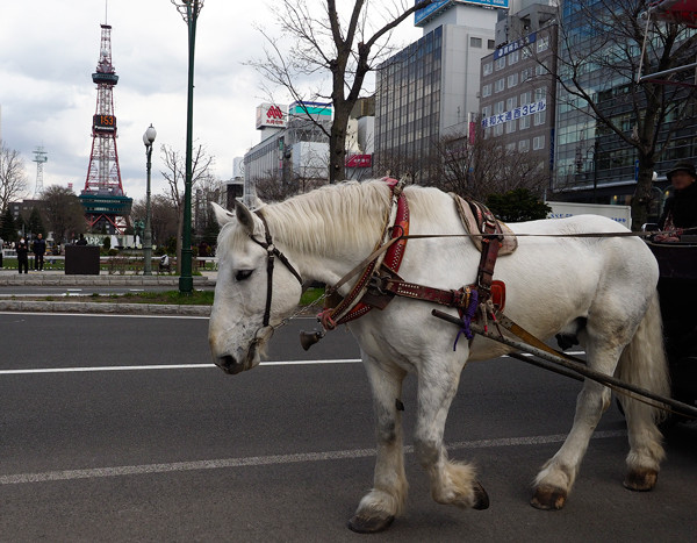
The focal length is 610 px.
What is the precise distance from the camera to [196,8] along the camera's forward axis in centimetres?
1551

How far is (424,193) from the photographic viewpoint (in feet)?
11.7

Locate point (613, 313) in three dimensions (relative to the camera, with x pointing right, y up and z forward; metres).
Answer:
(1.67, -0.26, 3.82)

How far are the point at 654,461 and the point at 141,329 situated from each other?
8577mm

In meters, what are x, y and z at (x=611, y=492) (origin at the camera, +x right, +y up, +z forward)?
(1.70, -1.42, 3.91)

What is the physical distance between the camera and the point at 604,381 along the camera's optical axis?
3.64 metres

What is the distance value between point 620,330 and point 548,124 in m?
63.8

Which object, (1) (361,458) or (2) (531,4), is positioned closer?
(1) (361,458)

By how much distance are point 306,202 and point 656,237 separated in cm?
293

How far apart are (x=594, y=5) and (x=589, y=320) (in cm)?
1446

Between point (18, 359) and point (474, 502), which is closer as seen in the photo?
point (474, 502)

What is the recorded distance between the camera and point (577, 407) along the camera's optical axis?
397 centimetres

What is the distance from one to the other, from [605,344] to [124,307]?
36.4ft

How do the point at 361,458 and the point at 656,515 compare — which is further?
the point at 361,458

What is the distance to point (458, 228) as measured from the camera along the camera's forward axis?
344 cm

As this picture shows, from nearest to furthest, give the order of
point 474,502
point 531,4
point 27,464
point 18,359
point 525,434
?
1. point 474,502
2. point 27,464
3. point 525,434
4. point 18,359
5. point 531,4

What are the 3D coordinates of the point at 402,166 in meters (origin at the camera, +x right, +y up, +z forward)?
(3.35, 6.48, 37.59)

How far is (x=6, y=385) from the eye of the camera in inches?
247

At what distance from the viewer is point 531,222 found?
407 cm

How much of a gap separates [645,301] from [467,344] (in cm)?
144

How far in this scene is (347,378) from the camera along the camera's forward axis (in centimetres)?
673

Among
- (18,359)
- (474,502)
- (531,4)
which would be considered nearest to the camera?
(474,502)

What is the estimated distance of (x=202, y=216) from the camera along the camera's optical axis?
210ft
